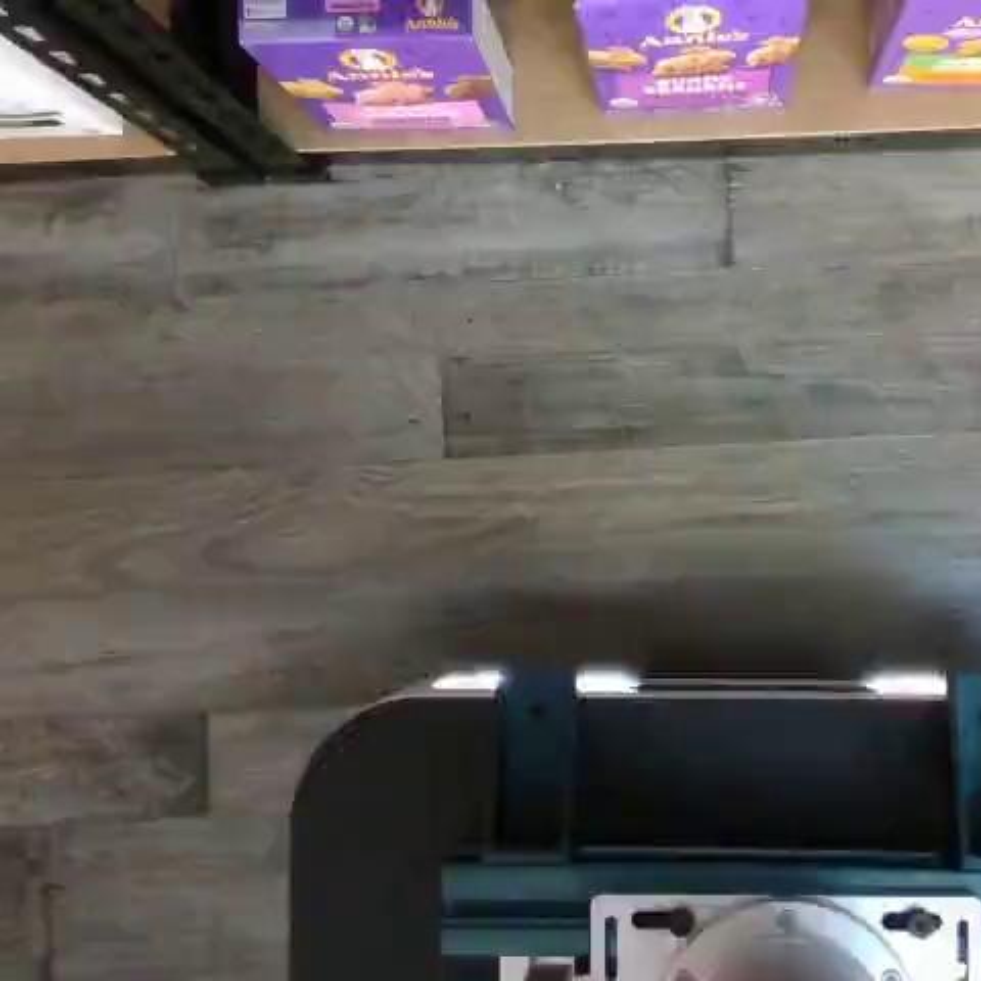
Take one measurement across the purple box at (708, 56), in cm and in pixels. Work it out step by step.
Actual size ≈ 13.6 cm
Edges: (587, 56), (793, 56)
Size in the image = 793 − 587 = 206 px
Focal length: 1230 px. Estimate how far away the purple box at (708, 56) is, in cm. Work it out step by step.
Distance from the camera = focal length × actual size / size in the image = 1230 × 13.6 / 206 = 81.2 cm
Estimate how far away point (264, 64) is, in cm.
76.0
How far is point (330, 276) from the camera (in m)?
1.001
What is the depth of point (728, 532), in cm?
98.8
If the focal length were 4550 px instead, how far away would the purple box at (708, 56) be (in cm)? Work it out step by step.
Distance from the camera = focal length × actual size / size in the image = 4550 × 13.6 / 206 = 300.4 cm
